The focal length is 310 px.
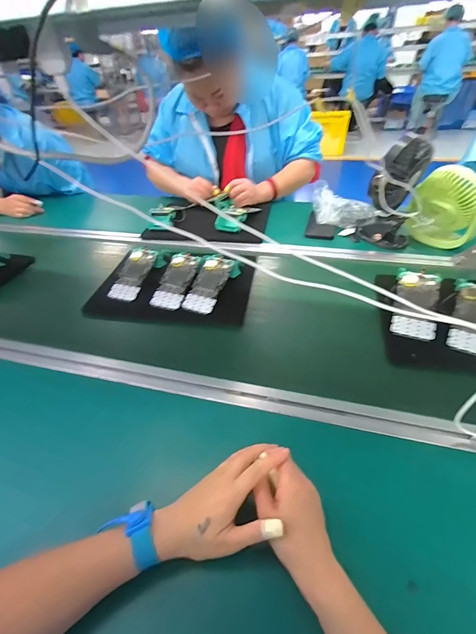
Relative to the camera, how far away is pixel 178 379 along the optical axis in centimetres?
51.5

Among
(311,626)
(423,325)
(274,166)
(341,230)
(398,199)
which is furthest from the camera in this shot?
(274,166)

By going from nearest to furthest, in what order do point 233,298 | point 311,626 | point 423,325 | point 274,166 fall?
point 311,626 → point 423,325 → point 233,298 → point 274,166

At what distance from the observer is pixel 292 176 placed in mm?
1035

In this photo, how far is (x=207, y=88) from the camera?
88.0 centimetres

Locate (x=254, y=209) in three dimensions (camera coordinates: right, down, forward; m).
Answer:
(0.053, -0.345, 0.977)

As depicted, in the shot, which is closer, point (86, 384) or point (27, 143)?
point (86, 384)

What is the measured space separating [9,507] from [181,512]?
816 mm

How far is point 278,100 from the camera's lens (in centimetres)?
96.2

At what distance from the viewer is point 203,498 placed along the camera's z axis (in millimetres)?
337

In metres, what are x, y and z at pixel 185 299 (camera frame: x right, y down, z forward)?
(-0.110, -0.037, 0.646)

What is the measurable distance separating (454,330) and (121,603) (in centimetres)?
59.7

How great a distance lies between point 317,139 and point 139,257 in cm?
71.6

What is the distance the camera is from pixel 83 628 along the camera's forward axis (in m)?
0.295

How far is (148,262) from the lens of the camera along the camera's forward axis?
0.724 meters

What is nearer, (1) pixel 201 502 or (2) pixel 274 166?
(1) pixel 201 502

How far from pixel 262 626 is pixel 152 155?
1.225 metres

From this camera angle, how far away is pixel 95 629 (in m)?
0.298

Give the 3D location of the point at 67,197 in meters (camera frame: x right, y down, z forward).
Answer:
(-0.609, -0.427, 1.093)

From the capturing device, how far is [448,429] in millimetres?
426

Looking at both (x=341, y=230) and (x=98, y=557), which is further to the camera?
(x=341, y=230)

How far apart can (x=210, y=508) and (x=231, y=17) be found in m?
1.128

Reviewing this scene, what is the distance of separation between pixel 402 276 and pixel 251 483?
0.483 metres
